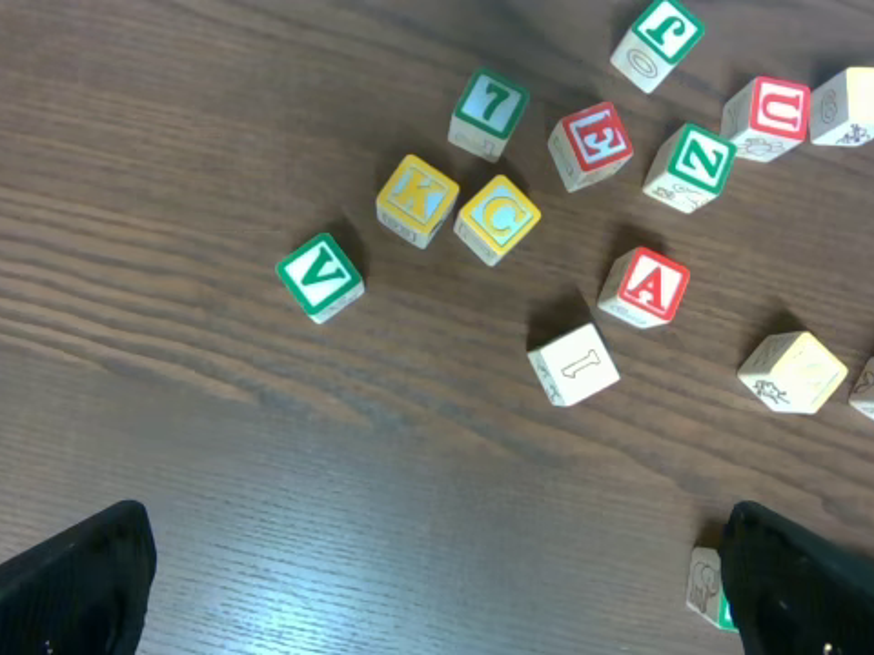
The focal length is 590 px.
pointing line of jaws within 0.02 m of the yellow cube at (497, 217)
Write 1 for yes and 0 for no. 0
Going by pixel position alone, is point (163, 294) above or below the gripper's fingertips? above
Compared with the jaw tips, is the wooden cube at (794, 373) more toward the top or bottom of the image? top
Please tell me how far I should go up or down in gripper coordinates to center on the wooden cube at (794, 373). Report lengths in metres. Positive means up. -0.073
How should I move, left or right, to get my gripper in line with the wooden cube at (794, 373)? right
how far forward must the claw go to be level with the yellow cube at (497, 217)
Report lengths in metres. 0.207
